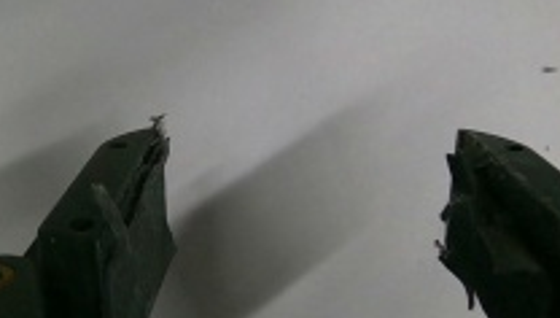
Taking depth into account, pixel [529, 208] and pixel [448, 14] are 0.089 metres apart.
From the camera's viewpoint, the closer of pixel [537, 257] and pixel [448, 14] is pixel [537, 257].
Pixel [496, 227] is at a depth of 0.087 metres.
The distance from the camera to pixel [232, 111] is 0.134 metres.
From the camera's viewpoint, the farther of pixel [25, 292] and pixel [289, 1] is pixel [289, 1].
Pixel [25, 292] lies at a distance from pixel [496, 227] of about 0.064 metres.
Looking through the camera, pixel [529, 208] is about 0.082 metres away.
